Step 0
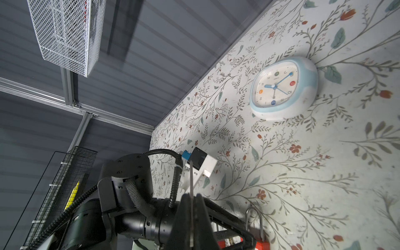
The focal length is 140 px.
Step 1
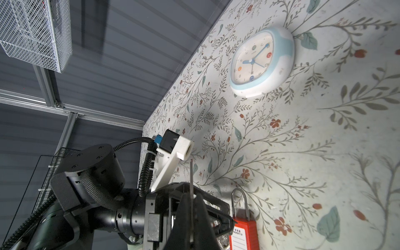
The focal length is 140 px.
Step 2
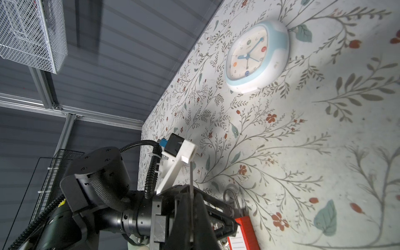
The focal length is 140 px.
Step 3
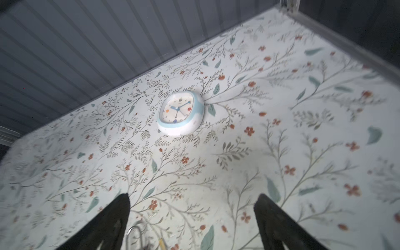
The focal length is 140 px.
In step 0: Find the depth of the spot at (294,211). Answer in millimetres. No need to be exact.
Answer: About 196 millimetres.
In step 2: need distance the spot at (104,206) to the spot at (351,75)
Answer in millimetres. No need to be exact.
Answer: About 326 millimetres.
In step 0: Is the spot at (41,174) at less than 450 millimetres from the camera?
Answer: Nope.
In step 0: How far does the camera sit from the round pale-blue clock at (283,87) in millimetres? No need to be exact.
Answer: About 232 millimetres.
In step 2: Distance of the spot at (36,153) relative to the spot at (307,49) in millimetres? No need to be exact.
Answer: About 1005 millimetres.
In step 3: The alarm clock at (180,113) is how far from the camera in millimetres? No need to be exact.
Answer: About 293 millimetres.
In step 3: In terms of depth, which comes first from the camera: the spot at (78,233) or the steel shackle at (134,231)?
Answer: The spot at (78,233).
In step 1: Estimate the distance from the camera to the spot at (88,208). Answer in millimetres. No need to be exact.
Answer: About 183 millimetres.
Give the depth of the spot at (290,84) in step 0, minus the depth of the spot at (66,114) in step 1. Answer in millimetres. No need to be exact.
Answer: -532 millimetres.
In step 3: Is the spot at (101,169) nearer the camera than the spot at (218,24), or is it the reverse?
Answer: The spot at (101,169).
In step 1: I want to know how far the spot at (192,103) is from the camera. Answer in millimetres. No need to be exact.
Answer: About 435 millimetres.
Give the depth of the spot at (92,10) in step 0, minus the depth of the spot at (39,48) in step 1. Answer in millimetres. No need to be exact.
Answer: -108 millimetres.
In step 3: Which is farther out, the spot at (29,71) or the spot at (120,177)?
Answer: The spot at (29,71).
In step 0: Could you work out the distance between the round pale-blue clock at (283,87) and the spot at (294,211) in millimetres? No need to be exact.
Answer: About 176 millimetres.
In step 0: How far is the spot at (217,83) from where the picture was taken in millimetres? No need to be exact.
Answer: About 447 millimetres.
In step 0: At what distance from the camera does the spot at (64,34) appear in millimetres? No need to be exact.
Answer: About 420 millimetres.
